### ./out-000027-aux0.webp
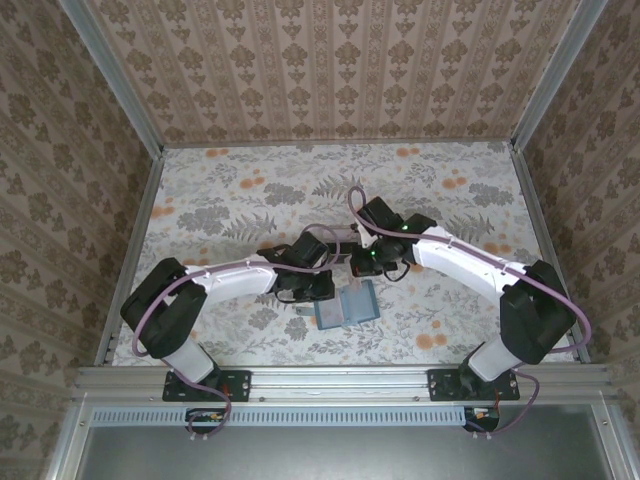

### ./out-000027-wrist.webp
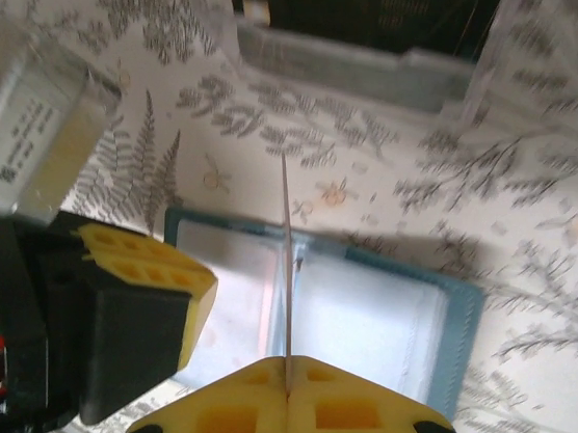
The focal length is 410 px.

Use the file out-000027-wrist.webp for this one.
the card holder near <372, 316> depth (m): 0.179
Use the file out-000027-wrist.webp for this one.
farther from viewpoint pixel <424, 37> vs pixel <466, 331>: pixel <466, 331>
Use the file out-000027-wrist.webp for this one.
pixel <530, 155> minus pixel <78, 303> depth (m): 0.032
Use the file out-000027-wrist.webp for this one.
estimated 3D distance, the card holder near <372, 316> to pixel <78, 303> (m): 0.118
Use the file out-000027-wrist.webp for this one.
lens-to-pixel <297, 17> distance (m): 0.146
